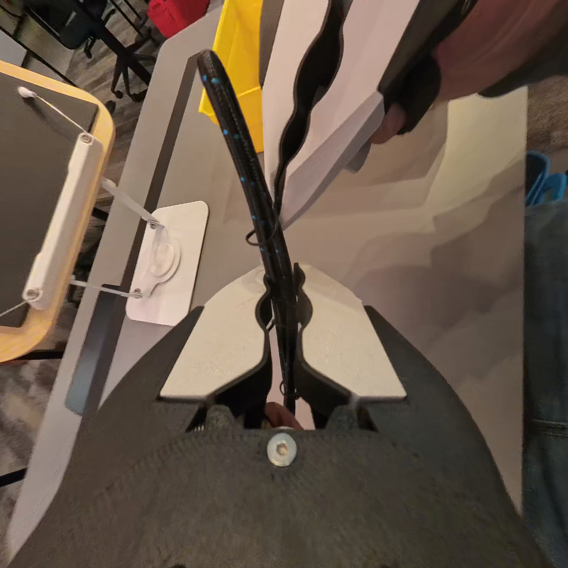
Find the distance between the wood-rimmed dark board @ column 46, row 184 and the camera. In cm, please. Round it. approx. 28 centimeters
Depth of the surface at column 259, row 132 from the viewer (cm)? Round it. approx. 35 centimeters
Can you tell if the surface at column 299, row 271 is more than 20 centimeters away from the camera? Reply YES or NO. NO
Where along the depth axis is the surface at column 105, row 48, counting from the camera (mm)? approx. 3036 millimeters
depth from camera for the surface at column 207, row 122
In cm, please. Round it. approx. 49 centimeters
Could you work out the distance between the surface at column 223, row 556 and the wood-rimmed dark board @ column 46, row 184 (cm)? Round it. approx. 39 centimeters
